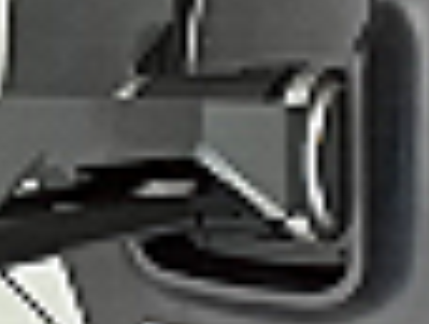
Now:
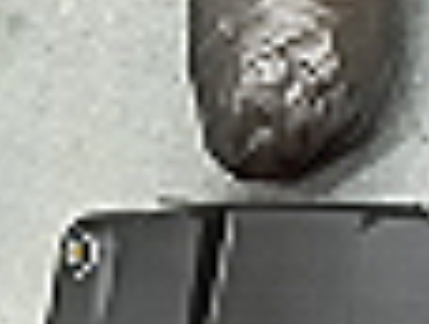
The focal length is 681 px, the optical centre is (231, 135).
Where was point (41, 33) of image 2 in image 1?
out of view
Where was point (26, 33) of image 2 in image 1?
out of view
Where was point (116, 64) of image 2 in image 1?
out of view
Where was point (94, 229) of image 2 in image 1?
out of view
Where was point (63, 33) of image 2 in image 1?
out of view
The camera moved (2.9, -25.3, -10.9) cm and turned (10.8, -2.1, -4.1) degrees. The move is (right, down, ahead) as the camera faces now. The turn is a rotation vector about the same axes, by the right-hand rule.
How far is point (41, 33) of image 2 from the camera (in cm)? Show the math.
Same point in image 1: out of view, so can't triangulate
Estimated depth ≈ 139.4 cm
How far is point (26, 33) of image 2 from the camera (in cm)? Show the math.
Same point in image 1: out of view, so can't triangulate
Estimated depth ≈ 142.4 cm
